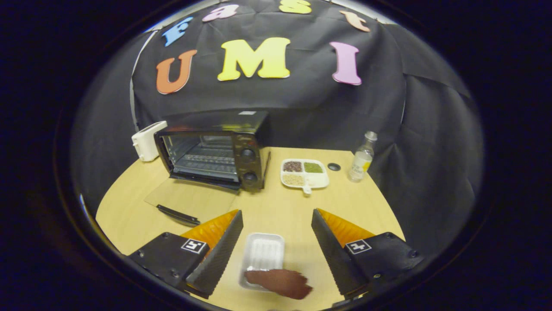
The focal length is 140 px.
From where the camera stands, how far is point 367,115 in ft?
2.03

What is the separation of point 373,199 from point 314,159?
0.996ft

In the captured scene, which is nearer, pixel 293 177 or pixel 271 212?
pixel 271 212

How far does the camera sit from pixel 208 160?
1.456ft

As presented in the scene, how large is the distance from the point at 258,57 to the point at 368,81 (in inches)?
23.44

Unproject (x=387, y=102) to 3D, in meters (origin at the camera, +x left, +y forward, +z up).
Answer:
(-0.630, 0.558, 0.373)

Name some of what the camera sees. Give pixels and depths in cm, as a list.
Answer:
- black toaster oven [213, 157]: 46.3 cm
- white plastic tray [263, 254]: 21.4 cm
- white divided dish [305, 173]: 45.1 cm
- pale wooden table [276, 207]: 34.8 cm

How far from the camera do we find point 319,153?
62.8 cm

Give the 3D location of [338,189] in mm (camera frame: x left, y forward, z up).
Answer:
(-189, 410, -118)

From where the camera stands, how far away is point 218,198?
357 millimetres

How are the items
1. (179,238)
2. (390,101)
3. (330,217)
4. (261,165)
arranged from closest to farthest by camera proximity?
1. (179,238)
2. (330,217)
3. (261,165)
4. (390,101)

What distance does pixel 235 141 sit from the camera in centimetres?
30.6

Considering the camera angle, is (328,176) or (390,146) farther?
(390,146)

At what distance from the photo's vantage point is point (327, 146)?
736mm

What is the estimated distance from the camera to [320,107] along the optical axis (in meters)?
0.63

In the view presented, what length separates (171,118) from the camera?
613mm

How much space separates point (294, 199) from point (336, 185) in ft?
0.52

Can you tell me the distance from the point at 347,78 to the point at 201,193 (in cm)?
83.2
